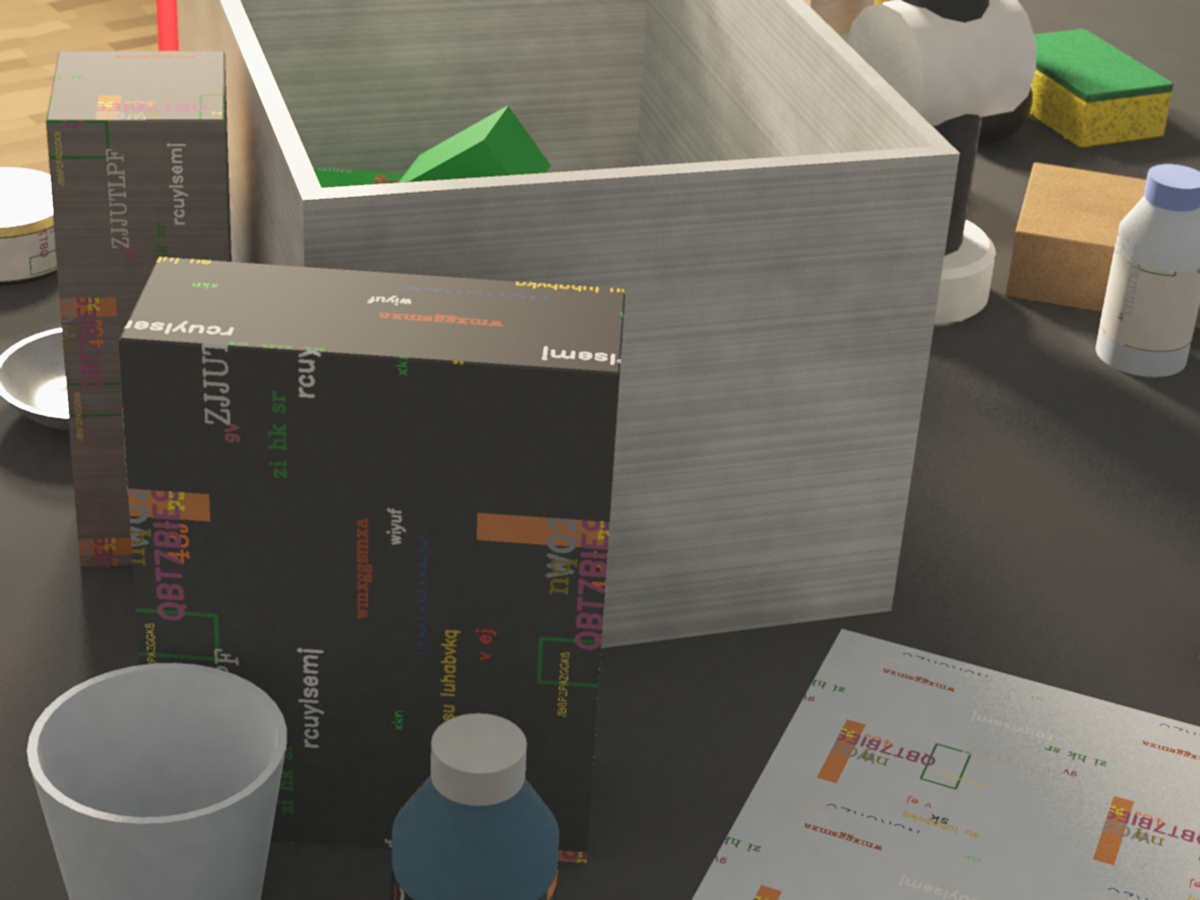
Q: Can you tell how far the box at pixel (378, 517) is from the camera?
A: ~76.6 cm
Q: Can you tell how far the sponge at pixel (1096, 91) is from the camera?
A: ~144.4 cm
Q: Can you tell how far the bottle at pixel (475, 821) is from the camera?
A: ~70.4 cm
